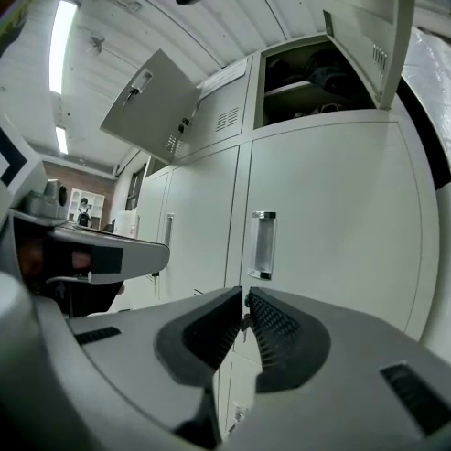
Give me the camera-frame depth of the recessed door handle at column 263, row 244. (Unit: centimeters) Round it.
approx. 22cm
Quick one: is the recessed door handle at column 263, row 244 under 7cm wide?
yes
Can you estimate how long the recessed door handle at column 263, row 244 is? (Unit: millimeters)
approx. 106mm
